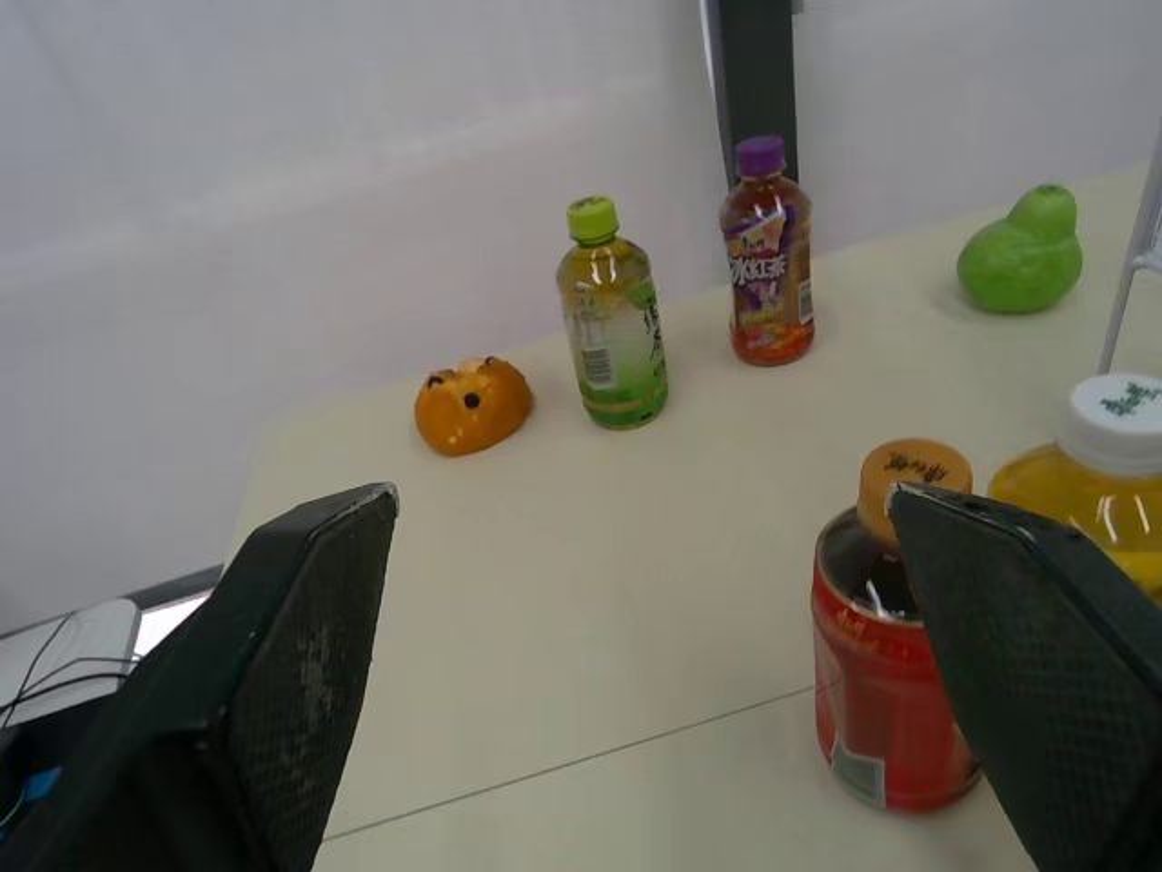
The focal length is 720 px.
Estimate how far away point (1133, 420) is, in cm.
19.8
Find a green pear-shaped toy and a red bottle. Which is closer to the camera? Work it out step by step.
Green pear-shaped toy: at (1021, 255), depth ≈ 49.1 cm
Red bottle: at (886, 676), depth ≈ 21.7 cm
Compare the depths: 21.7 < 49.1
Closer: red bottle
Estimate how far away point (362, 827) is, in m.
0.318
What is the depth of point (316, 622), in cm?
7.1
